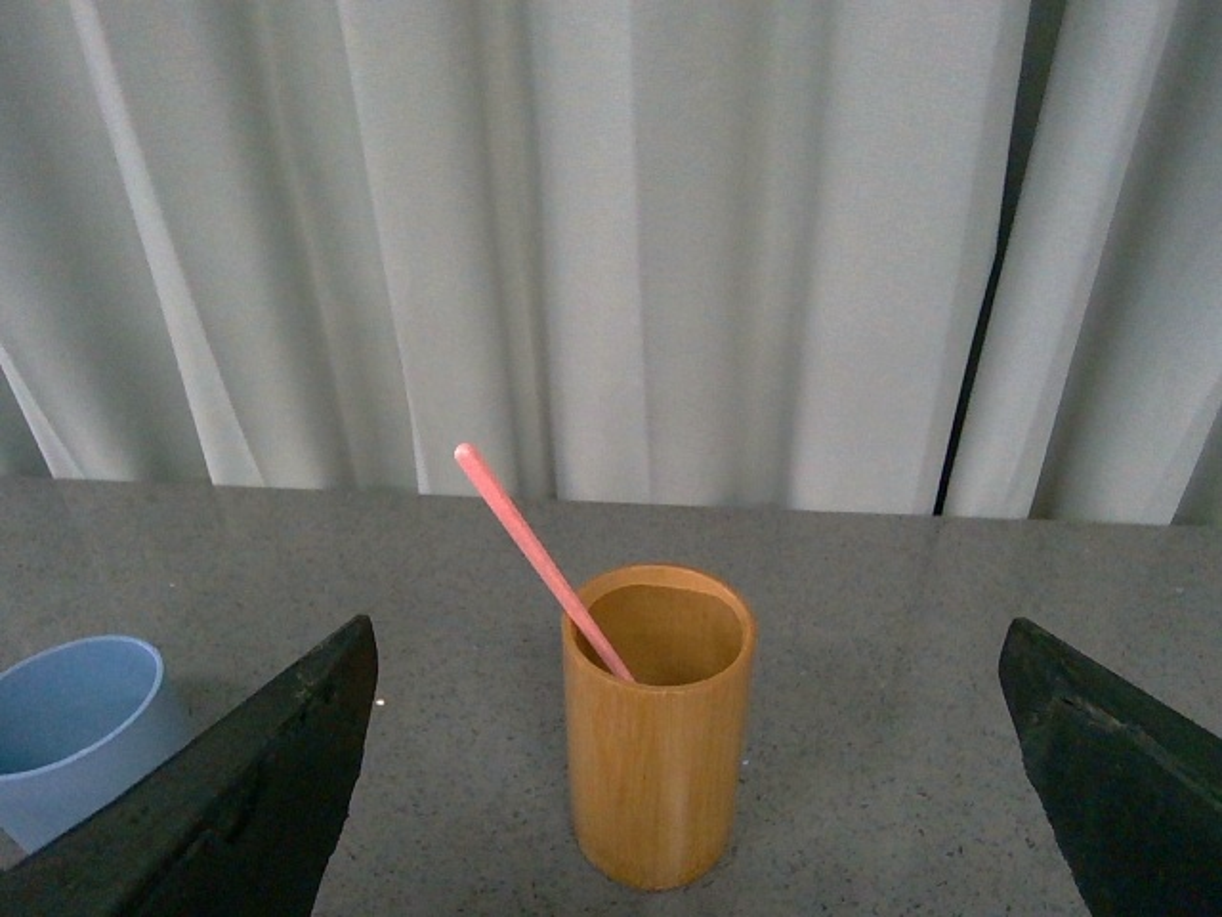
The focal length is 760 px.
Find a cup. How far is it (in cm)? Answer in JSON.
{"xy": [655, 744], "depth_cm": 30.3}
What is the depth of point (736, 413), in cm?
62.7
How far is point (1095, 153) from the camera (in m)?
0.473
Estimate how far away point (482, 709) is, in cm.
45.3
